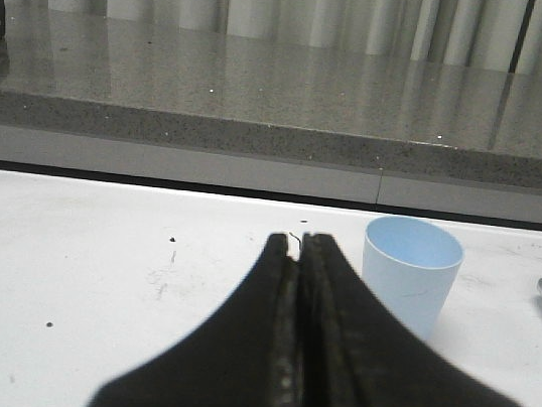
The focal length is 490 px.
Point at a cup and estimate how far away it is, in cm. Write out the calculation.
Location: (410, 275)
Edges: (363, 253), (449, 291)
Size in pixels = √((449 - 363)² + (291 - 253)²) = 94 px
Real size ≈ 6.7 cm
Depth = focal length · real size / size in pixels = 490 · 6.7 / 94 = 34.9 cm
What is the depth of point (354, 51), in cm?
115.5
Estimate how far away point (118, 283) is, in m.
0.41
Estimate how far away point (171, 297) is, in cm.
40.6
